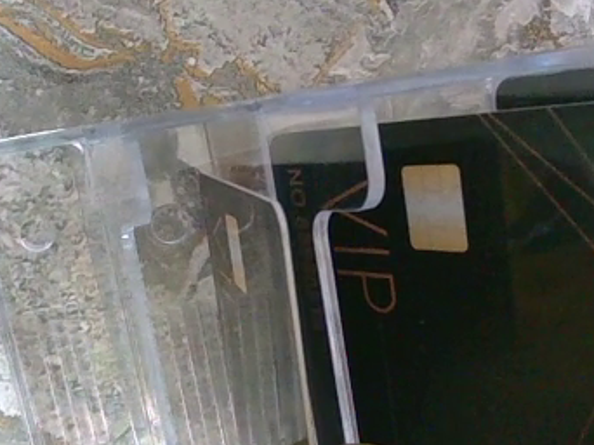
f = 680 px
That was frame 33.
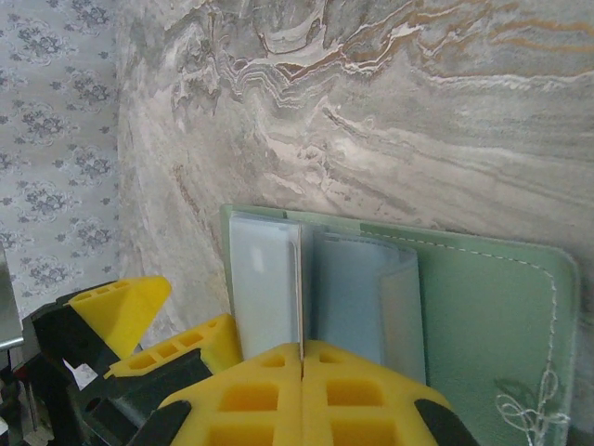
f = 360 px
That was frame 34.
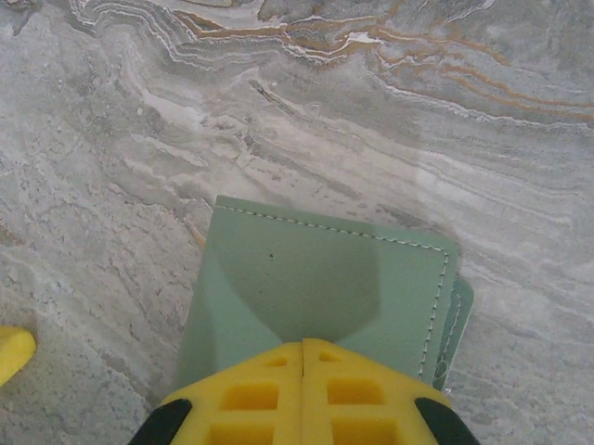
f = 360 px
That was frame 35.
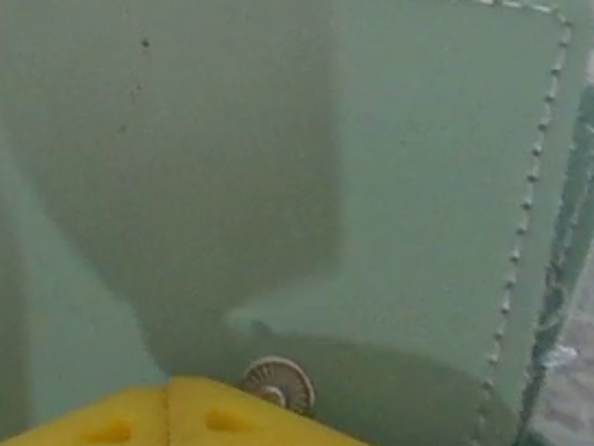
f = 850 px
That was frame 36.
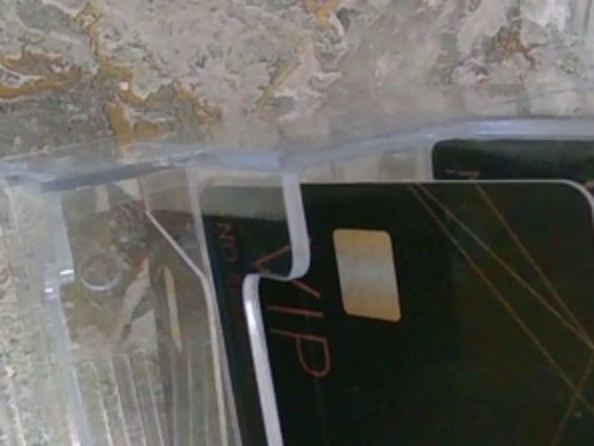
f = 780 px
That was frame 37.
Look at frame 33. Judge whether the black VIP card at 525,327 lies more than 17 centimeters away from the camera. Nope
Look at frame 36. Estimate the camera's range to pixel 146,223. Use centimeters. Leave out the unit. 10.2
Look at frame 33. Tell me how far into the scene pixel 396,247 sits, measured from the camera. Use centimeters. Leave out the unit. 8.8
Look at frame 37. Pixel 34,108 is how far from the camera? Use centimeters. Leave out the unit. 14.4
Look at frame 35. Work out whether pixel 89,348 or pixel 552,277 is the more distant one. pixel 89,348
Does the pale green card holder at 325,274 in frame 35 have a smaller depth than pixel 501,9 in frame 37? Yep
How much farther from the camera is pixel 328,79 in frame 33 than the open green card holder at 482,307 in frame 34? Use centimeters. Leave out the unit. 6.3
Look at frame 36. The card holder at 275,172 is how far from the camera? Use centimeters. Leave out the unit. 9.9
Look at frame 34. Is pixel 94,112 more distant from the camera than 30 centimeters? Yep
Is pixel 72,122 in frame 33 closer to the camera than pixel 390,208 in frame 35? Nope
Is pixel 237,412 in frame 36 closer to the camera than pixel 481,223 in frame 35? Yep
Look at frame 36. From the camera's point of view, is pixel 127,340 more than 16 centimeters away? Nope
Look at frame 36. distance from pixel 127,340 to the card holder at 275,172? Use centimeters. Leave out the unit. 2.7
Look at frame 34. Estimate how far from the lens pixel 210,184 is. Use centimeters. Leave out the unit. 23.3
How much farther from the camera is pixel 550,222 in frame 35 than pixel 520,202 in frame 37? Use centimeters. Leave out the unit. 2.4
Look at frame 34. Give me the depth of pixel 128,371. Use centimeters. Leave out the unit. 14.9
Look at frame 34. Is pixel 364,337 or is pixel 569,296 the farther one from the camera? pixel 364,337
